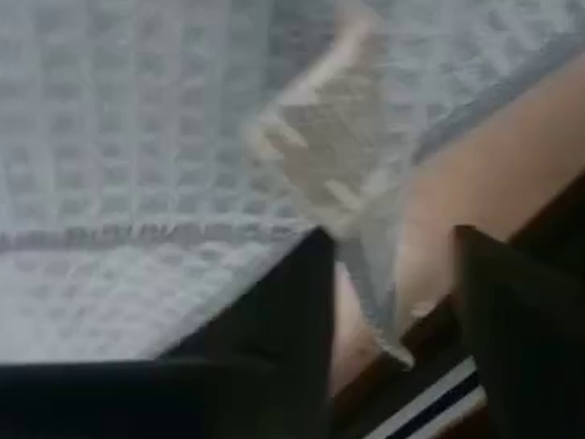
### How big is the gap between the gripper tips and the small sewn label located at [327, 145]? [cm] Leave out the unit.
2.7

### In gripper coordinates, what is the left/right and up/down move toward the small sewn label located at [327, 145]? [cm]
1.7 left and 2.0 up

